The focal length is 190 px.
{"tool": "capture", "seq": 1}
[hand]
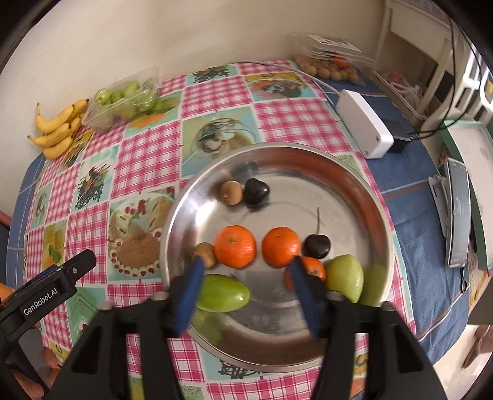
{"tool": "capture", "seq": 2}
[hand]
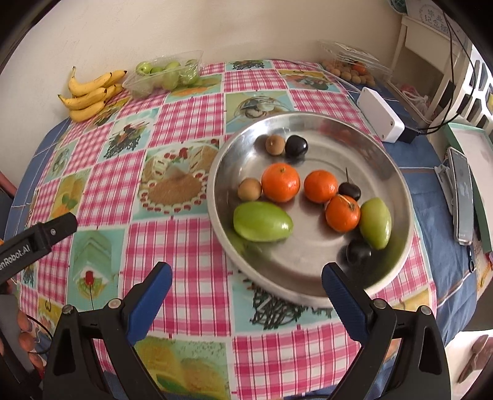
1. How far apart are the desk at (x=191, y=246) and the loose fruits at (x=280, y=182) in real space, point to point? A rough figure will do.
Around 11 centimeters
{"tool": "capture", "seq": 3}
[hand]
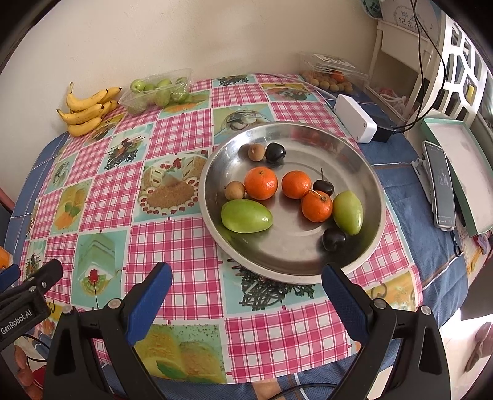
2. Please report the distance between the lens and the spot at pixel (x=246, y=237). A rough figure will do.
Around 21 centimeters
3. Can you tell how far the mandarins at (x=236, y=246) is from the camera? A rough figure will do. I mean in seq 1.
Around 16 centimeters
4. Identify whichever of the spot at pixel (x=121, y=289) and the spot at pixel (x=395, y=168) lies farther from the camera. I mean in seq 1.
The spot at pixel (x=395, y=168)
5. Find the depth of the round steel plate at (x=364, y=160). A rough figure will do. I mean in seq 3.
Around 23 centimeters
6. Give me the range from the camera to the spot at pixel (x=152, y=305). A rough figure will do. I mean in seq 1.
Around 7 centimeters
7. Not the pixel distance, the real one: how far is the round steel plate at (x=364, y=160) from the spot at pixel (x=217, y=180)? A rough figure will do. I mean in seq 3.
Around 21 centimeters
